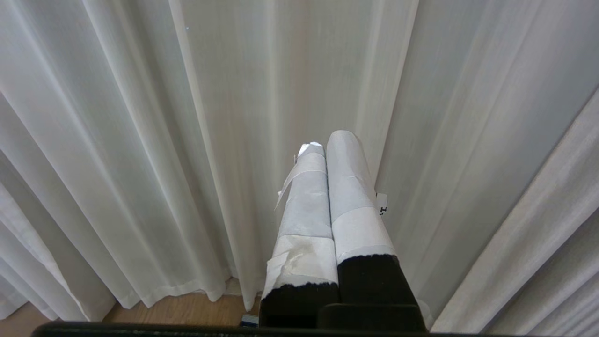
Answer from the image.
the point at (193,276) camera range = 1.089 metres
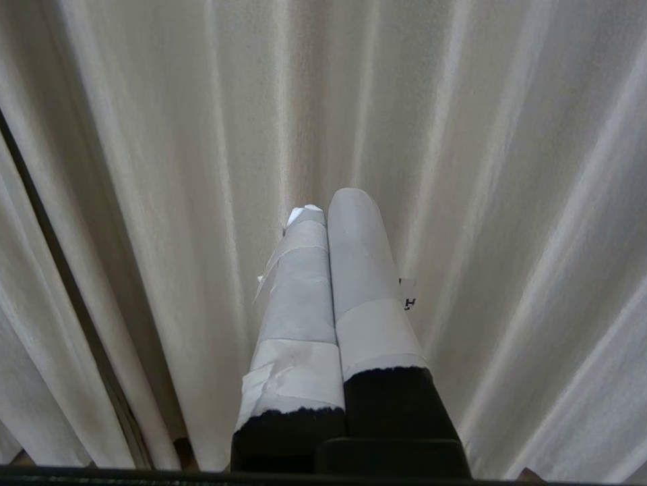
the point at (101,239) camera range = 0.608 metres
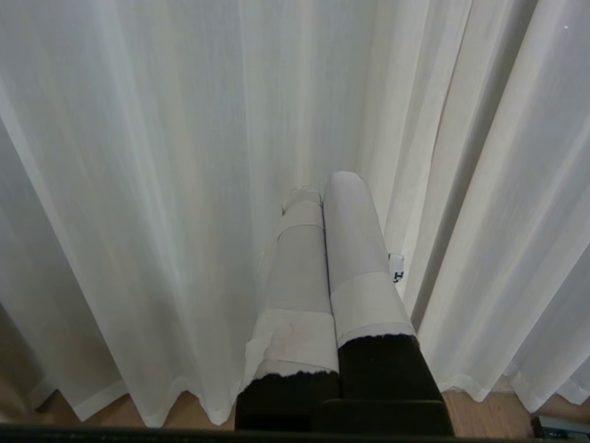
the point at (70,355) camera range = 0.973 metres
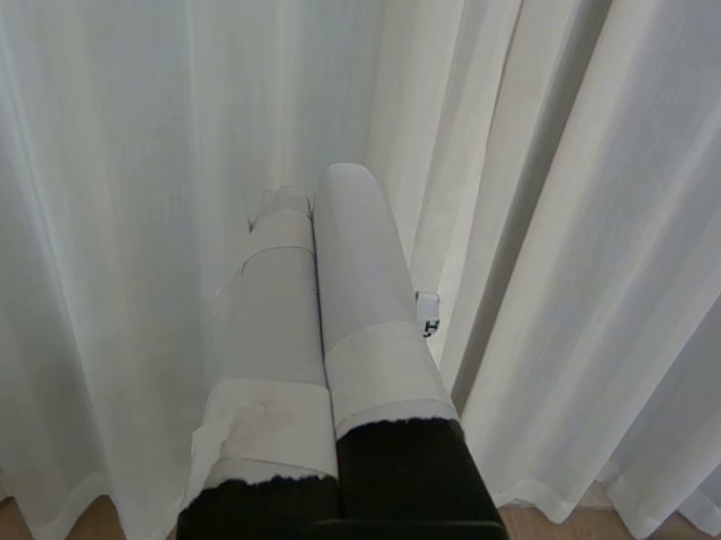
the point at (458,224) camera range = 0.631 metres
